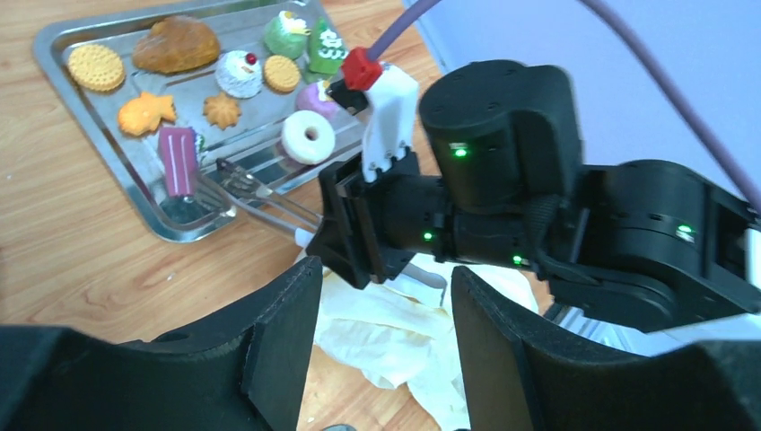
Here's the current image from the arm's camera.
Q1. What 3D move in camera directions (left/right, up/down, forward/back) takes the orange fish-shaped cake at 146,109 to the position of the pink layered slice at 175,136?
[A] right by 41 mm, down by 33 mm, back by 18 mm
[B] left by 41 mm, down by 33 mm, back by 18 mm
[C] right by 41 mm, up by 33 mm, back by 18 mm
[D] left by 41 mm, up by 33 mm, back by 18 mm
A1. [A]

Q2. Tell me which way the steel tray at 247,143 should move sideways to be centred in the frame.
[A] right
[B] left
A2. [A]

